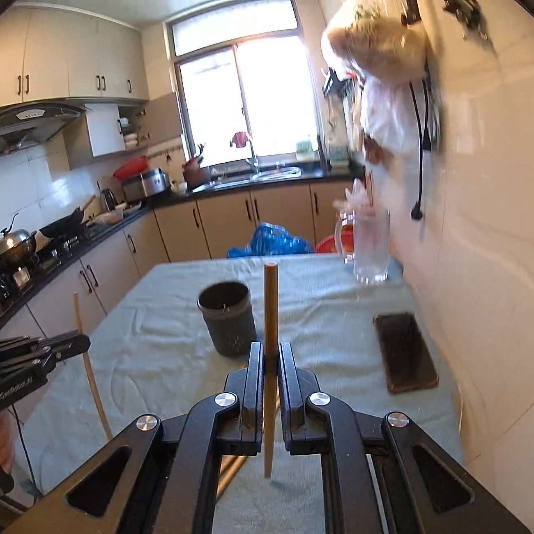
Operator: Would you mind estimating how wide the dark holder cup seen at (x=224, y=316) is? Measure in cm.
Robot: 7.1 centimetres
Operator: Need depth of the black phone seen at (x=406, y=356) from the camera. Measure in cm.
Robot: 32.5 centimetres
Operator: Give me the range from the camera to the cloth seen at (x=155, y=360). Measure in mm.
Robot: 406 millimetres
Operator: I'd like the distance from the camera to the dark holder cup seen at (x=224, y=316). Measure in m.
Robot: 0.348 metres
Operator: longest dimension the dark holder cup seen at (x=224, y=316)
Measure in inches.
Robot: 4.8 inches
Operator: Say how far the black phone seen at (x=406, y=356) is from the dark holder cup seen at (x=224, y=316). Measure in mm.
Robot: 277 millimetres
